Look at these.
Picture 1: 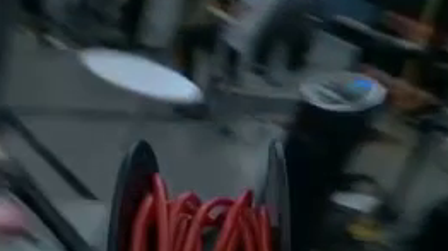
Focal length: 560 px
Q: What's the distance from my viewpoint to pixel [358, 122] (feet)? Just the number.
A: 3.0
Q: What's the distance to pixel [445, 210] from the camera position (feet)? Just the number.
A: 6.2
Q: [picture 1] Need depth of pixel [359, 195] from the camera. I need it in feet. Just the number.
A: 8.7
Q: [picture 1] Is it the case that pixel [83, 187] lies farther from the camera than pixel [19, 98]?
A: No
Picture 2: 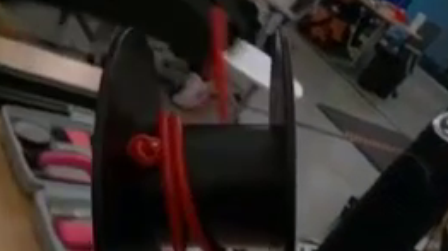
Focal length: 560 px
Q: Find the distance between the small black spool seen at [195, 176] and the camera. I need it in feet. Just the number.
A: 0.4
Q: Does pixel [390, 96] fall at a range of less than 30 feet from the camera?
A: Yes
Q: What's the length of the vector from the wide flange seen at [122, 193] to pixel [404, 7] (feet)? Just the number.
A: 17.8
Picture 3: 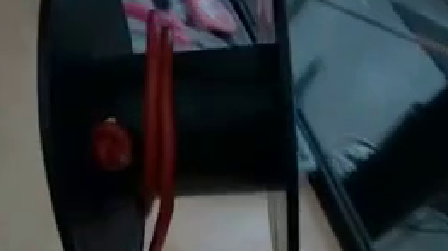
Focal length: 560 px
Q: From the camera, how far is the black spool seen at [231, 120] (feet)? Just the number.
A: 0.3
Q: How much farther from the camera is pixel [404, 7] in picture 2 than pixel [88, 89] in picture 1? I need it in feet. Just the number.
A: 5.1
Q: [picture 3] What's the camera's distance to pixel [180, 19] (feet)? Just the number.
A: 1.9
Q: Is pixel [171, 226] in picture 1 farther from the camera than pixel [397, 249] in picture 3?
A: No
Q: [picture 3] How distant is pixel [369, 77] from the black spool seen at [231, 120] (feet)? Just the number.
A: 10.2
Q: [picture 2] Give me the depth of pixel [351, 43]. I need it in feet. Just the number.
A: 17.4
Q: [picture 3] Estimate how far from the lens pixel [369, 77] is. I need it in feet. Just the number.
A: 10.2
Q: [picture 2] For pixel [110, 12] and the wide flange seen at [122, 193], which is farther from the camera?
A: pixel [110, 12]
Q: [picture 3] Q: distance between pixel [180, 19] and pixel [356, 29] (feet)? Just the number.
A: 10.2
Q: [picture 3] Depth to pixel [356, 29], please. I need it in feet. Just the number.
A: 11.5
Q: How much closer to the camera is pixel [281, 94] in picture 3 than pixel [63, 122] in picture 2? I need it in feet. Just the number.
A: 1.7
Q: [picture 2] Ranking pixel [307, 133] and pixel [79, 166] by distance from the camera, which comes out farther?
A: pixel [307, 133]
